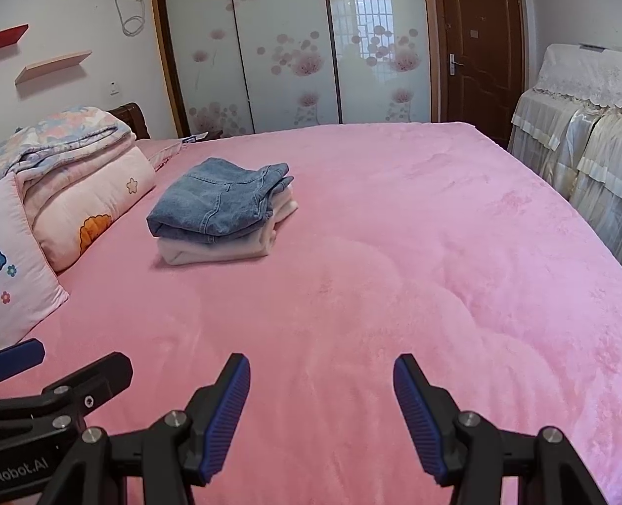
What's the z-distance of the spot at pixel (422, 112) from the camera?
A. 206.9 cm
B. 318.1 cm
A.
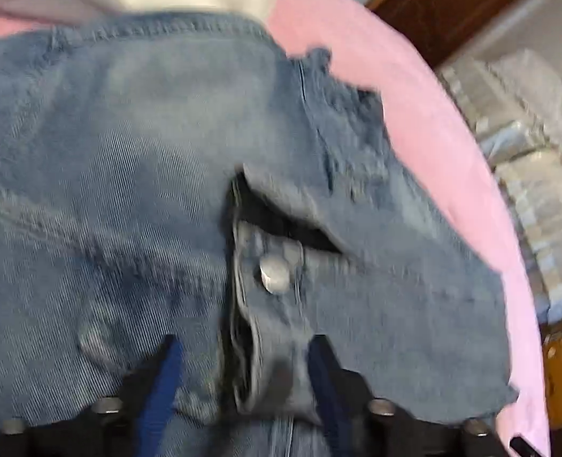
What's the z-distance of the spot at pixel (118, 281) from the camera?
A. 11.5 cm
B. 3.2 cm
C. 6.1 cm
A.
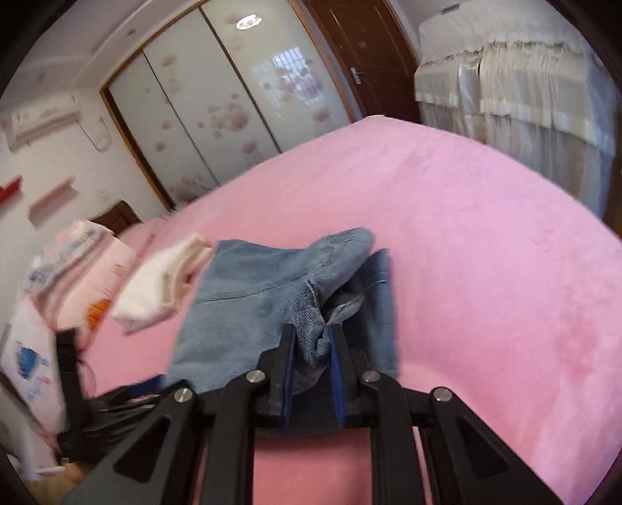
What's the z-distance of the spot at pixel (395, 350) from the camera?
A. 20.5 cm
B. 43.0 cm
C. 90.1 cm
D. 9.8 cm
A.
